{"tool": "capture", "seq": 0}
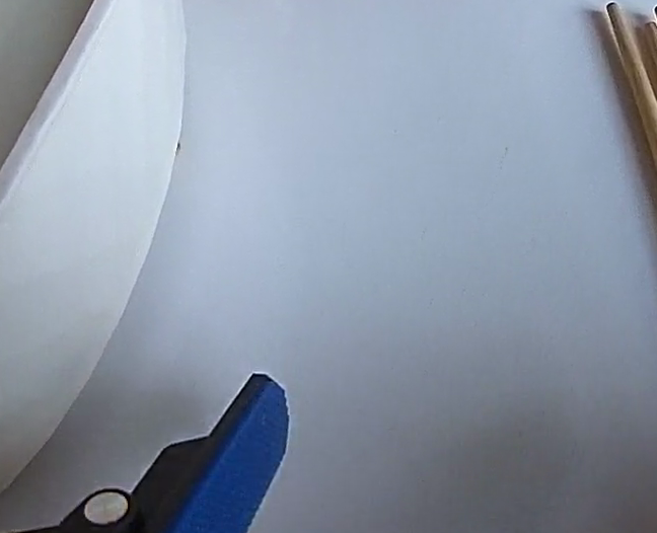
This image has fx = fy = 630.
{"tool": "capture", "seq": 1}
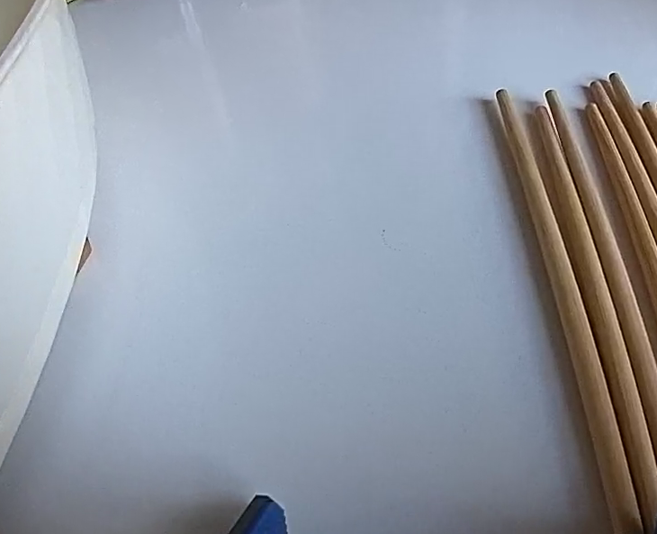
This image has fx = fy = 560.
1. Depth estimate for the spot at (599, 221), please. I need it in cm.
14.5
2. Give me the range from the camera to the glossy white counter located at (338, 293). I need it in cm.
15.1
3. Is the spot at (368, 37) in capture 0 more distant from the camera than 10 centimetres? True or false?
true
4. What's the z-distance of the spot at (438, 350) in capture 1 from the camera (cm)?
13.6
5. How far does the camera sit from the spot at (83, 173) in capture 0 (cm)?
11.5
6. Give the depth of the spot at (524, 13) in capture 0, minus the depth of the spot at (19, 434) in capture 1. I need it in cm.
4.1
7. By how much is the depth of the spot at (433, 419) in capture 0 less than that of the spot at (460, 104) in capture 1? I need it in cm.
3.9
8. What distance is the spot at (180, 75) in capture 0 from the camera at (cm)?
17.1
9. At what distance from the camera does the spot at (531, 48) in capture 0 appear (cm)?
18.3
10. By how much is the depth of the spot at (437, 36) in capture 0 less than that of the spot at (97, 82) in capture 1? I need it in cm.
5.1
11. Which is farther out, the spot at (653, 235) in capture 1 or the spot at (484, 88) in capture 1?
spot at (484, 88) in capture 1
